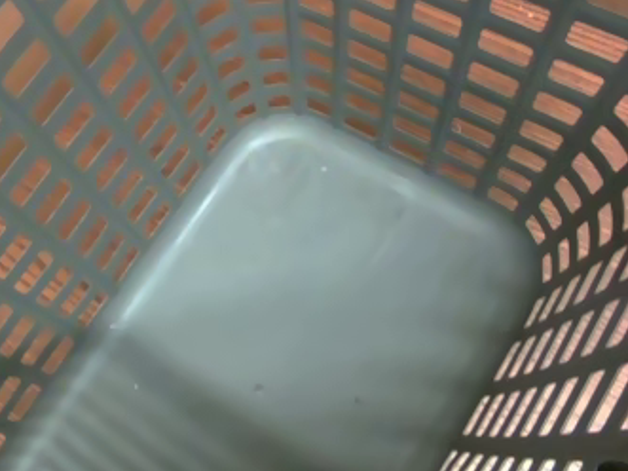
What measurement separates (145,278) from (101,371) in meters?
0.059

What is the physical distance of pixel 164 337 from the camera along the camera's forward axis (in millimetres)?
345

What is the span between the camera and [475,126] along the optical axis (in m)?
0.317

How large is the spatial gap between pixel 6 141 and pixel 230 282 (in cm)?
15.0

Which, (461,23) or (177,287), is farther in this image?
(177,287)

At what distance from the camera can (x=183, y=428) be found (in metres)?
0.327

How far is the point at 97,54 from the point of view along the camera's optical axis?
0.261 meters

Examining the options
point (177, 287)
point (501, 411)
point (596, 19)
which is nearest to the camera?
point (596, 19)

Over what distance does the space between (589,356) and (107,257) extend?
0.241m

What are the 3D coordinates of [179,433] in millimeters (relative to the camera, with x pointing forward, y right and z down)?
(326, -74, 109)

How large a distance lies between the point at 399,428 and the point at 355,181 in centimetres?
14.3

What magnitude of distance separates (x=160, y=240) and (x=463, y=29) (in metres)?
0.200

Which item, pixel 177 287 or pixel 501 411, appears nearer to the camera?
pixel 501 411

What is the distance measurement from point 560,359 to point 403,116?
0.150 m

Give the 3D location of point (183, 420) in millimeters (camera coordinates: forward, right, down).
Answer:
(328, -72, 102)

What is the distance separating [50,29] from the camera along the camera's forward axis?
0.227 meters

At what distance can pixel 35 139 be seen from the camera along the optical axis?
249 mm

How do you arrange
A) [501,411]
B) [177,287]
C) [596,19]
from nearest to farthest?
[596,19] → [501,411] → [177,287]

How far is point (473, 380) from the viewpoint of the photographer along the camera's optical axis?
0.330 metres

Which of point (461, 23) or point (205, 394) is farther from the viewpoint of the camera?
point (205, 394)

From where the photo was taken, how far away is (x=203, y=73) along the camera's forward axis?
1.085ft

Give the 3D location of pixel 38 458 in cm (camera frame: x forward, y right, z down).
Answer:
(32.3, -15.4, 12.5)

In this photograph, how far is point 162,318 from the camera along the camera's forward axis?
0.349m
